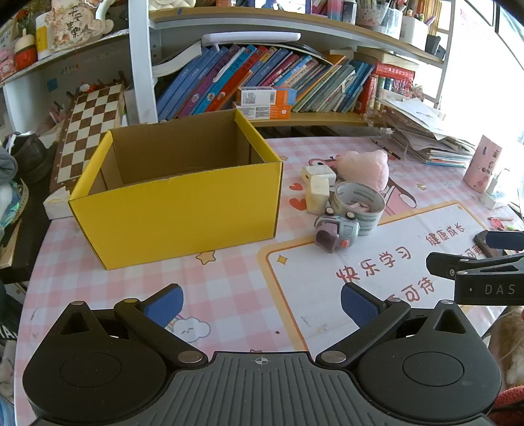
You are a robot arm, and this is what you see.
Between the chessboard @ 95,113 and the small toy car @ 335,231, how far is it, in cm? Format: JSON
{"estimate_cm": 53.3}
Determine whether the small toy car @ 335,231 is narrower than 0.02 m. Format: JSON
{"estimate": false}
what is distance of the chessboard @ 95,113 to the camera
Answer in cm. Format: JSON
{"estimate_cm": 39.9}
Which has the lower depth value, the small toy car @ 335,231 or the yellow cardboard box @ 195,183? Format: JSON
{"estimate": "yellow cardboard box"}
